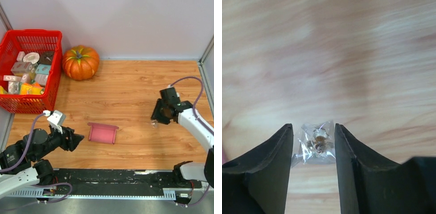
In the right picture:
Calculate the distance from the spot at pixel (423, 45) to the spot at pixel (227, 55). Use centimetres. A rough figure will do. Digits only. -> 21
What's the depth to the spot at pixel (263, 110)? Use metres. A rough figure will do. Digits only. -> 0.24
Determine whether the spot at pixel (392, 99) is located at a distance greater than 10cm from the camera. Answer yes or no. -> Yes
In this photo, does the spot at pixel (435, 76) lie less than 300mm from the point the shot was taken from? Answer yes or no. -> Yes
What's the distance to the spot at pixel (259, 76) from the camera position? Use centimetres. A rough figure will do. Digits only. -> 22
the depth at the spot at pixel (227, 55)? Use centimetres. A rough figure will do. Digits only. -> 22
